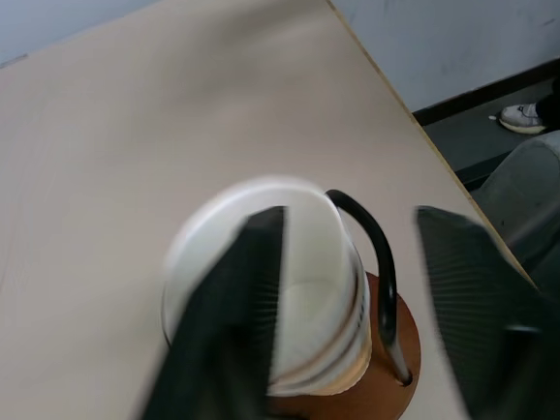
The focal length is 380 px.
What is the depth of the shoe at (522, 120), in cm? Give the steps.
Actual size ~ 9.2 cm
Opposite edges: (522, 105), (522, 133)
Size in pixels = 133 - 105 = 28 px
Depth = focal length * actual size / size in pixels = 380 * 9.2 / 28 = 124.9 cm
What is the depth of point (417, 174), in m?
0.301
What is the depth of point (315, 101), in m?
0.373
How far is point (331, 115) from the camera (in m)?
0.357
